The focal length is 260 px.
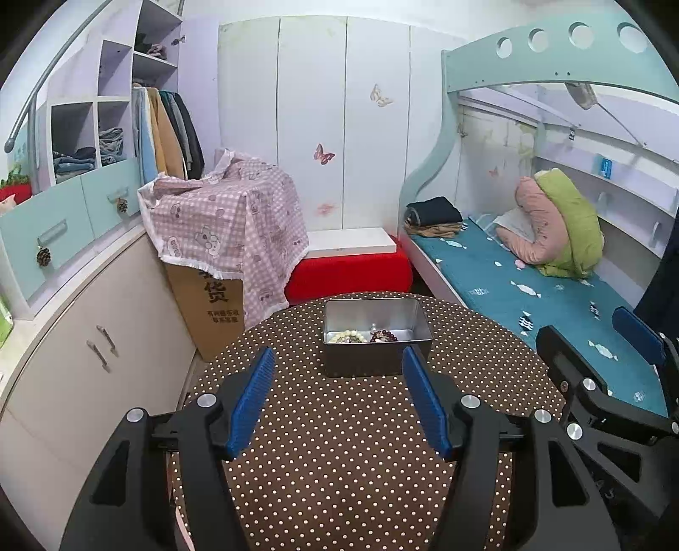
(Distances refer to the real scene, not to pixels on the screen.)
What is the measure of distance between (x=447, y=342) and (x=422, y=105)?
1576 millimetres

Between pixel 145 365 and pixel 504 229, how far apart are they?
6.527ft

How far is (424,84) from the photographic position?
4.089 ft

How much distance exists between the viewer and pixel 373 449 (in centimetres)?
25.9

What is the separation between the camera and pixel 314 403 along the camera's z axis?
1.038ft

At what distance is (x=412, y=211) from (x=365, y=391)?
1376 millimetres

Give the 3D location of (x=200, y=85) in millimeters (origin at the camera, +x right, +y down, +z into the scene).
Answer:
(-804, -1140, 1014)

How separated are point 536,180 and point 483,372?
1.485m

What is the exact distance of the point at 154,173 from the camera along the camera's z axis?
84.1 cm

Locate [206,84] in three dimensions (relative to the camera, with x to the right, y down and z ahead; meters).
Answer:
(-0.768, -1.145, 1.027)

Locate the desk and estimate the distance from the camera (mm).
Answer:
[340,445], 266 mm

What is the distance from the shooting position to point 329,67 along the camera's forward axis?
1152 mm

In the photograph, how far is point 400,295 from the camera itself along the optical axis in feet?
1.708

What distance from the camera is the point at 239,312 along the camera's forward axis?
108.0 centimetres

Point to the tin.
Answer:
(378,335)

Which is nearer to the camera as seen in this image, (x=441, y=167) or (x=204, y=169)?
(x=204, y=169)

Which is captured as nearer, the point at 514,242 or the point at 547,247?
the point at 547,247

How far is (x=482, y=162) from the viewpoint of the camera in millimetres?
1547

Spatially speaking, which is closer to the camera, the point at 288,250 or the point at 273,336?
the point at 273,336
